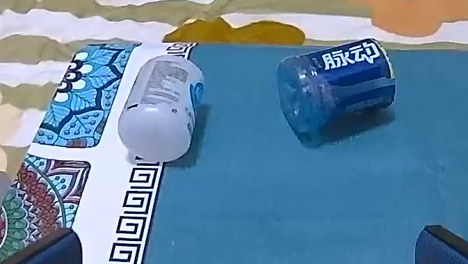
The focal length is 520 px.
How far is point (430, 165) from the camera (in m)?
0.418
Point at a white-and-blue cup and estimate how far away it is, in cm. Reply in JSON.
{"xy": [162, 106], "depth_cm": 40.3}
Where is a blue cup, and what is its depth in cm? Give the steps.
Location: (338, 88)
Endpoints: (280, 104), (395, 80)
Size in the image = √((395 − 280)² + (104 − 80)²) = 117 px
Actual size ≈ 10.0 cm
Distance from the camera = focal length × actual size ÷ size in the image = 520 × 10.0 ÷ 117 = 44.4 cm
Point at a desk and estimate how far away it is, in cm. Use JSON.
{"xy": [293, 224], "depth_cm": 38.7}
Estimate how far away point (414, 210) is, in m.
0.388
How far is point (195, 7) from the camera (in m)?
0.961
